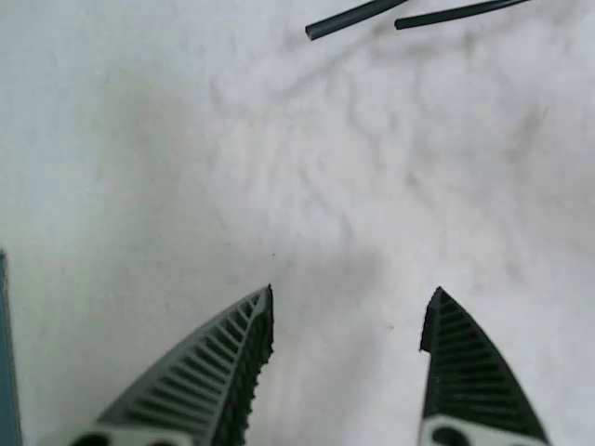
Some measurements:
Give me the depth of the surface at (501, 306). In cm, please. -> It's roughly 13.8 cm from the lens.
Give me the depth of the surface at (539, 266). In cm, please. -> It's roughly 13.6 cm from the lens.
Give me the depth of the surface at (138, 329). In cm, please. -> It's roughly 16.6 cm from the lens.
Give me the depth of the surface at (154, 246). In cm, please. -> It's roughly 16.7 cm from the lens.
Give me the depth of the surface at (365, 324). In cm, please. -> It's roughly 14.7 cm from the lens.
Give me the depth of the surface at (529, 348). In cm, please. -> It's roughly 13.5 cm from the lens.
